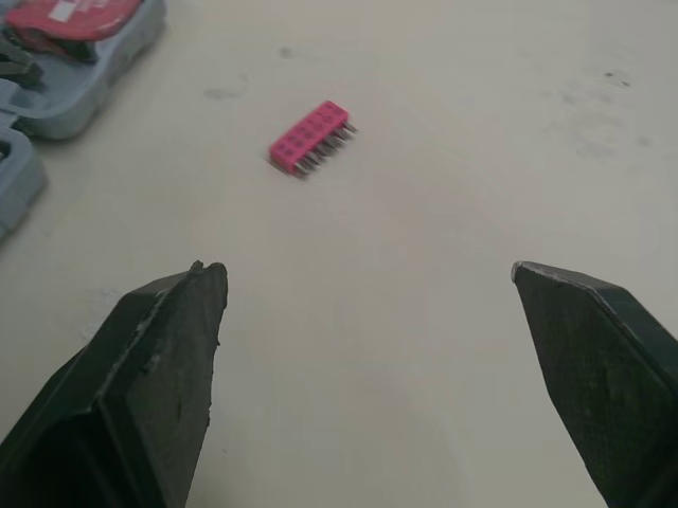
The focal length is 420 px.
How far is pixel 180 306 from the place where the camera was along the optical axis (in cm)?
7.0

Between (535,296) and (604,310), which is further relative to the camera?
(535,296)

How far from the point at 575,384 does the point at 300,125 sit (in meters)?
0.175

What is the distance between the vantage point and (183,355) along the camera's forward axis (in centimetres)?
7.0

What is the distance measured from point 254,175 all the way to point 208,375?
135mm

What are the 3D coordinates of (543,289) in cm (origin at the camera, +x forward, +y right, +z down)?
(8.6, 4.2, 0.7)

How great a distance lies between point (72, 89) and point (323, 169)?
13.7cm

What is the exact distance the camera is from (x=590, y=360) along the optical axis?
0.229 ft

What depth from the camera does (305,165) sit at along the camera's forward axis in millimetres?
208

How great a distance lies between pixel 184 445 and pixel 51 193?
0.567 ft

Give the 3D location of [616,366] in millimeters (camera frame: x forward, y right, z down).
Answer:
(64, 43, 17)

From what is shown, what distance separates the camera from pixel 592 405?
70mm

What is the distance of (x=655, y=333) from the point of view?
0.062 metres

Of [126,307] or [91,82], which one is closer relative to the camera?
[126,307]

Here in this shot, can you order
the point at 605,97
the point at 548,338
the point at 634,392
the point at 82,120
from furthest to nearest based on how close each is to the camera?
1. the point at 605,97
2. the point at 82,120
3. the point at 548,338
4. the point at 634,392

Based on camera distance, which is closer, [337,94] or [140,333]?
[140,333]

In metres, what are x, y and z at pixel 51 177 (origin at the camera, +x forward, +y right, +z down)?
(0.195, -0.136, -0.037)

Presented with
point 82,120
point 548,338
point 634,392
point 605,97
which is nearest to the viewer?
point 634,392

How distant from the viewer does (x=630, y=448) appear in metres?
0.061

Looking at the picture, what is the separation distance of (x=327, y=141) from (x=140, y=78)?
11.1cm

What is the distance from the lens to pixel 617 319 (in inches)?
2.55

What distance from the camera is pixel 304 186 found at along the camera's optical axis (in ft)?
0.666

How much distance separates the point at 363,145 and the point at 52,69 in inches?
6.69
